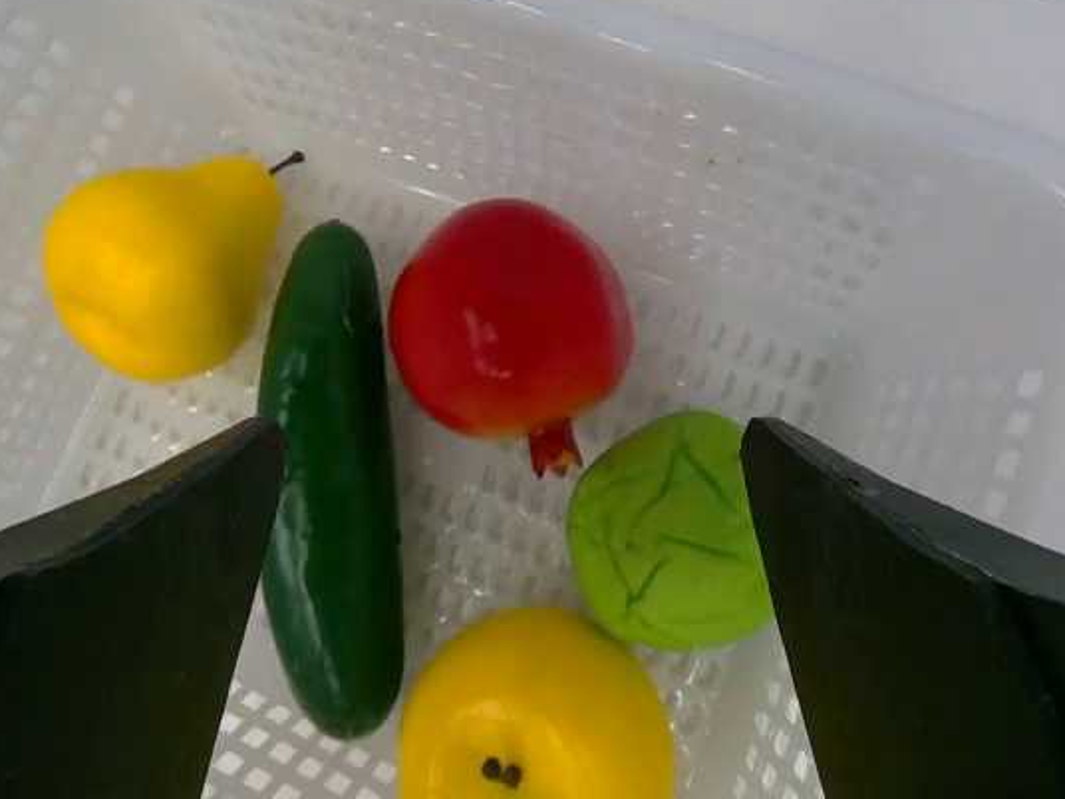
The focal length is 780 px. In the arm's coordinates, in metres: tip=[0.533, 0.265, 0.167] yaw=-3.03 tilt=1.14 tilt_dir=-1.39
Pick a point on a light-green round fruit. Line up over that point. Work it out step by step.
Light-green round fruit: at (664, 551)
Spot straight below the gripper: (557, 471)
Error right in the picture ≈ 0.031 m
Error up in the picture ≈ -0.024 m
Picture right, in the arm's axes = (cos(yaw), sin(yaw)) = (cos(-3.03), sin(-3.03)) = (-0.994, -0.111)
Picture up, in the arm's axes = (-sin(yaw), cos(yaw)) = (0.111, -0.994)
Move = error right × picture right + error up × picture up = 0.031 × (-0.994, -0.111) + (-0.024) × (0.111, -0.994) = (-0.033, 0.020) m
Target = tip + move = (0.533, 0.265) + (-0.033, 0.020) = (0.500, 0.285) m
Length of the move = √((-0.033)² + 0.020²) = 0.039 m
Already lined up (within 0.02 m)? 0.039 ≥ 0.02, so no
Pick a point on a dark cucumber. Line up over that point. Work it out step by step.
Dark cucumber: at (334, 569)
Spot straight below the gripper: (557, 471)
Error right in the picture ≈ -0.066 m
Error up in the picture ≈ -0.030 m
Picture right, in the arm's axes = (cos(yaw), sin(yaw)) = (cos(-3.03), sin(-3.03)) = (-0.994, -0.111)
Picture up, in the arm's axes = (-sin(yaw), cos(yaw)) = (0.111, -0.994)
Move = error right × picture right + error up × picture up = -0.066 × (-0.994, -0.111) + (-0.030) × (0.111, -0.994) = (0.062, 0.037) m
Target = tip + move = (0.533, 0.265) + (0.062, 0.037) = (0.595, 0.302) m
Length of the move = √(0.062² + 0.037²) = 0.072 m
Already lined up (within 0.02 m)? 0.072 ≥ 0.02, so no
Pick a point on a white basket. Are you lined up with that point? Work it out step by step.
White basket: at (877, 267)
Spot straight below the gripper: (557, 471)
Error right in the picture ≈ 0.099 m
Error up in the picture ≈ 0.060 m
Picture right, in the arm's axes = (cos(yaw), sin(yaw)) = (cos(-3.03), sin(-3.03)) = (-0.994, -0.111)
Picture up, in the arm's axes = (-sin(yaw), cos(yaw)) = (0.111, -0.994)
Move = error right × picture right + error up × picture up = 0.099 × (-0.994, -0.111) + 0.060 × (0.111, -0.994) = (-0.092, -0.071) m
Target = tip + move = (0.533, 0.265) + (-0.092, -0.071) = (0.441, 0.194) m
Length of the move = √((-0.092)² + (-0.071)²) = 0.116 m
Lined up (within 0.02 m)? 0.116 ≥ 0.02, so no
